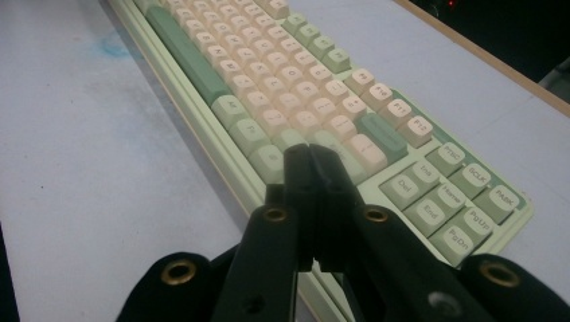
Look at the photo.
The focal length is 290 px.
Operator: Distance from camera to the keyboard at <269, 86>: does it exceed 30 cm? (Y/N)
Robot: N
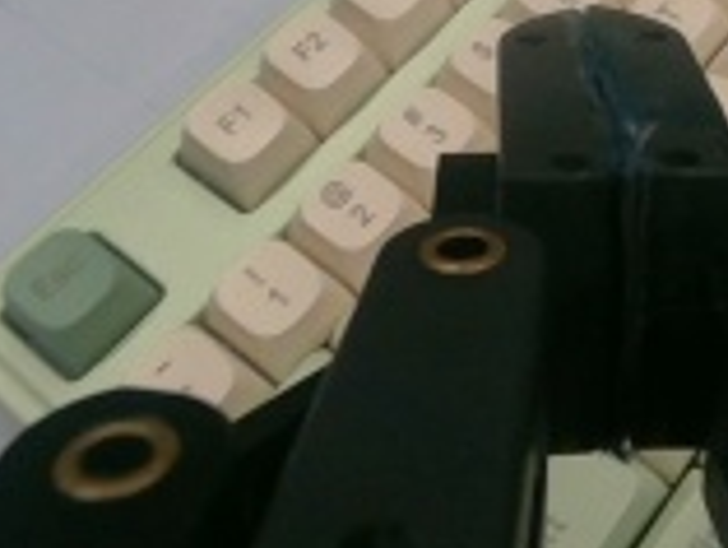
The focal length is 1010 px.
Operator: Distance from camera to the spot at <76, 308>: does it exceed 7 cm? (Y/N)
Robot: Y
